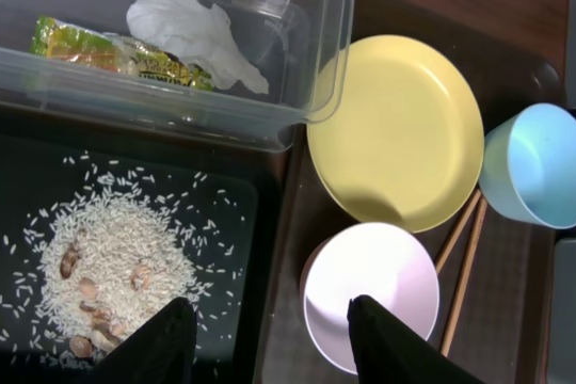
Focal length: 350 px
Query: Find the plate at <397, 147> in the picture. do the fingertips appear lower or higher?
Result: lower
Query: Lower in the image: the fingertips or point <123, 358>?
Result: point <123, 358>
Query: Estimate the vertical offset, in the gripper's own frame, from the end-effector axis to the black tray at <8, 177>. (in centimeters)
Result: down: 3.1
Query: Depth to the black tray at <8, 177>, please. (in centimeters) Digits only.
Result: 25.8
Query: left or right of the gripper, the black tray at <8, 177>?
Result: left
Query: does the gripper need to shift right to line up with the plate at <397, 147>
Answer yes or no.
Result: yes
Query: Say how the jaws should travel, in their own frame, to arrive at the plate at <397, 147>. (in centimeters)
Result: right: 12.5, down: 3.6 and forward: 25.0
